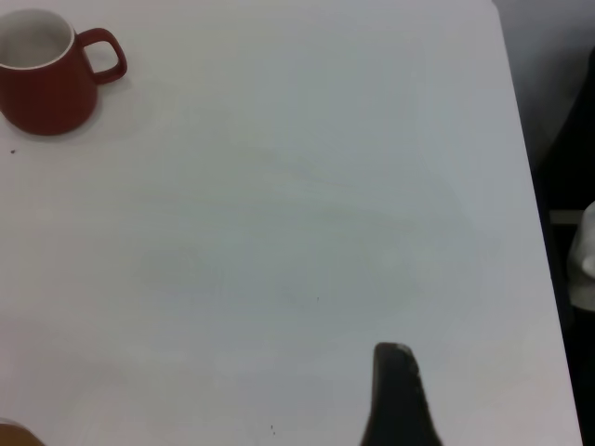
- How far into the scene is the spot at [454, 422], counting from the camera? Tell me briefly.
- The spot at [454, 422] is at a depth of 45.3 centimetres.
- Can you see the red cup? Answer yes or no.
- yes
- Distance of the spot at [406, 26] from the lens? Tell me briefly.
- The camera is separated from the spot at [406, 26] by 67.0 centimetres.
